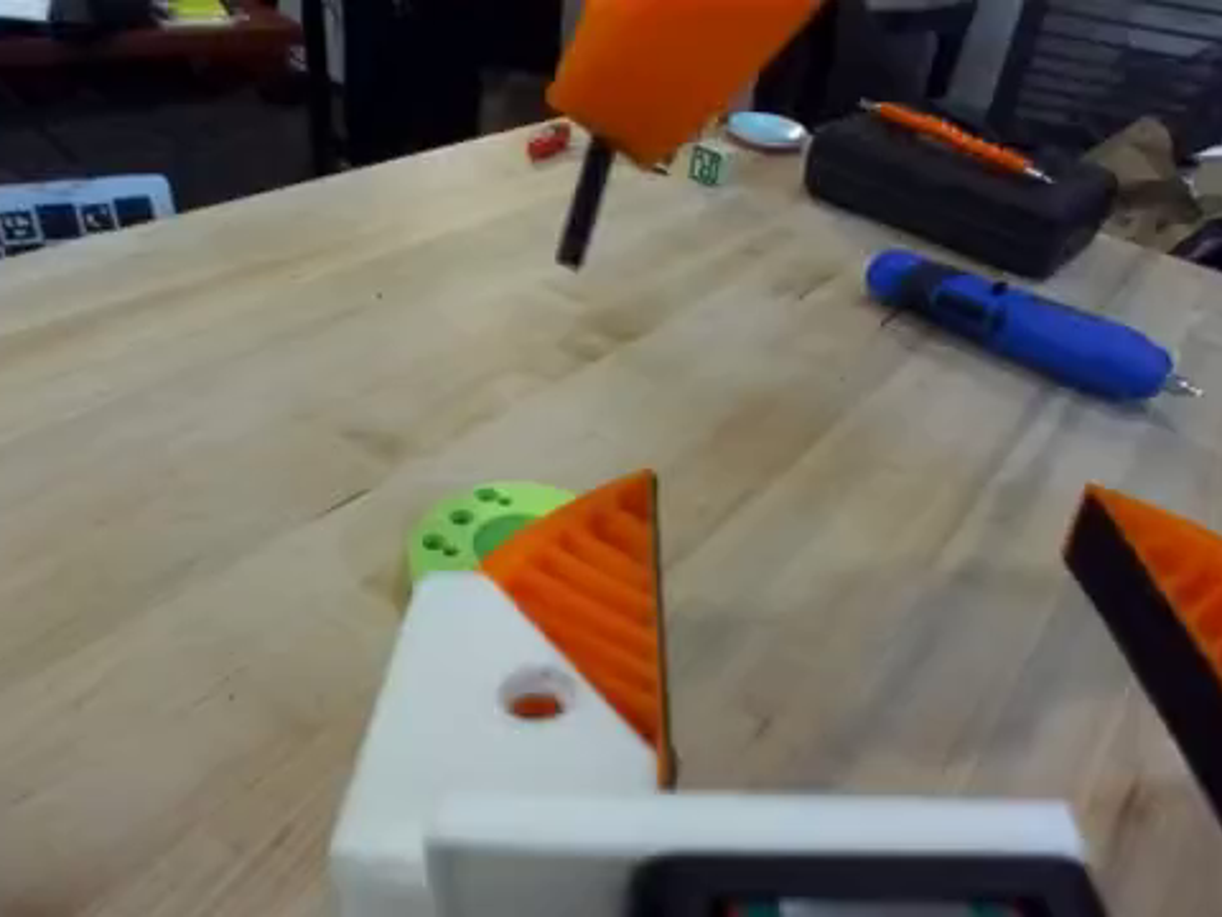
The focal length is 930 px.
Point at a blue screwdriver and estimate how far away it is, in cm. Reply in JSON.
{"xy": [1055, 340], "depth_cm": 59.6}
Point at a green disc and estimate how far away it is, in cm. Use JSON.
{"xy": [479, 518], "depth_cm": 39.6}
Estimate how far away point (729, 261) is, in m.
0.700
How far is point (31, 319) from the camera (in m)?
0.505
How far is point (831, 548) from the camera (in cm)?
44.4
